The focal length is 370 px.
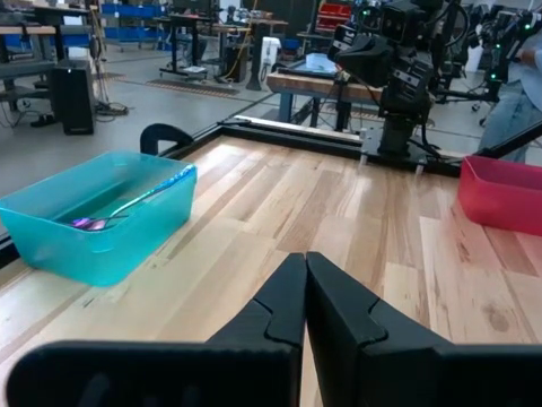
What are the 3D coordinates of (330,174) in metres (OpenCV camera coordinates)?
(0.106, -0.052, 0.656)

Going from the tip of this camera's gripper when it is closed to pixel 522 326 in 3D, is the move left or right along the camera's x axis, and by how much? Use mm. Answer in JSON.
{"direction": "right", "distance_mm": 230}

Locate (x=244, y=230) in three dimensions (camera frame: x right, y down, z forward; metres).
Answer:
(-0.033, 0.033, 0.462)

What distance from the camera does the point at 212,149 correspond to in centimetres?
72.2

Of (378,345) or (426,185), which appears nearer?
(378,345)

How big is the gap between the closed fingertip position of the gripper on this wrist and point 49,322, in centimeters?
28.3

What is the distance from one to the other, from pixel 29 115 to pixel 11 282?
422.2cm

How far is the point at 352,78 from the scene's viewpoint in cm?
173.6

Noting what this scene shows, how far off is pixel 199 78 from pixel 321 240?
572.4 centimetres

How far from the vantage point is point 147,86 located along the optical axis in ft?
17.219

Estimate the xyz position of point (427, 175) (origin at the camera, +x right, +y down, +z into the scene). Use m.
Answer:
(0.297, -0.053, 0.691)

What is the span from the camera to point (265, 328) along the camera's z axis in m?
0.062

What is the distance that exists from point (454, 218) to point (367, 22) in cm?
33.7

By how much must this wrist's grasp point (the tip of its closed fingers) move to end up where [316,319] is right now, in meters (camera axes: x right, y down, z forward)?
(-0.001, 0.007, -0.025)

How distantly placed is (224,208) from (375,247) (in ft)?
0.681

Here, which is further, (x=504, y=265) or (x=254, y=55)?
(x=254, y=55)

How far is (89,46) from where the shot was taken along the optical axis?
4.484 m

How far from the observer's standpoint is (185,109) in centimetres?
439.3

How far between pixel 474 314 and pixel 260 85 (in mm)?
5495

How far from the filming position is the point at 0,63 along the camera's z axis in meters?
3.333

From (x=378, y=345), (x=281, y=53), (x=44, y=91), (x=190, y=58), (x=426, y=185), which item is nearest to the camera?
(x=378, y=345)

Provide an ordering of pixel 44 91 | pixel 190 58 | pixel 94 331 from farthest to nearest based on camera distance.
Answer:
pixel 190 58 → pixel 44 91 → pixel 94 331

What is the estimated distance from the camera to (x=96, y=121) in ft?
12.491

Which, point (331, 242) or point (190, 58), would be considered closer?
point (331, 242)

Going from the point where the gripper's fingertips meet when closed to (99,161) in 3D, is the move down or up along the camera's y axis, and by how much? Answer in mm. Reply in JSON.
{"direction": "up", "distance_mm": 74}

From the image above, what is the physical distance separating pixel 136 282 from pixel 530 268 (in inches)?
17.80

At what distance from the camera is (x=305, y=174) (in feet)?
2.121
